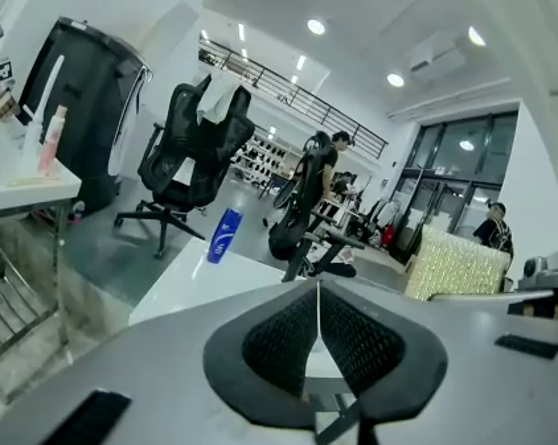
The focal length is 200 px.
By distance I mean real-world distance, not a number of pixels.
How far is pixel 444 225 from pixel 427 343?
5.137 metres

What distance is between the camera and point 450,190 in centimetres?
369.4

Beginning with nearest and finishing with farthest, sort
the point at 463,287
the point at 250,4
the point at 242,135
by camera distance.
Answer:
the point at 463,287 < the point at 242,135 < the point at 250,4

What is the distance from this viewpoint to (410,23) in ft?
7.997

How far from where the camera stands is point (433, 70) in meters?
3.223

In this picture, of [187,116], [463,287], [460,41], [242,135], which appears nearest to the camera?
[463,287]

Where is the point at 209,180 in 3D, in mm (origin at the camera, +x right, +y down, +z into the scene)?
(-462, -266, 1285)

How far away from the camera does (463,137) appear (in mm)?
3540

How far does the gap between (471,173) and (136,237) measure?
573.9cm

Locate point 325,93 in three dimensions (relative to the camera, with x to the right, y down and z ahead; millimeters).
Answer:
(1433, -4207, 5480)

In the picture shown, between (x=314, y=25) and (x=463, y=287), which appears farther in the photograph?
(x=314, y=25)

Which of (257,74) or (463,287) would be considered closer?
(463,287)

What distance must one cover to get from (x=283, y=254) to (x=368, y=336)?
45.34 inches

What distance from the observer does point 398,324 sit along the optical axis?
6.6cm

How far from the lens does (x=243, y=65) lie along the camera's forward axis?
509.1cm

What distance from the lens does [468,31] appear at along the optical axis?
172.5 centimetres

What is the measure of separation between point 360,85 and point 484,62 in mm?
3964

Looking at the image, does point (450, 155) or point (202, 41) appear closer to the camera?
point (450, 155)

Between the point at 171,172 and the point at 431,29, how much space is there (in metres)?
5.636

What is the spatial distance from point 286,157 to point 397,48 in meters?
4.574

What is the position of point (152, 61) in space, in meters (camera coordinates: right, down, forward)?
(-1.306, -1.464, 1.426)

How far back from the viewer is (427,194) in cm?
429.4

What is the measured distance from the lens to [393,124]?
5.799m
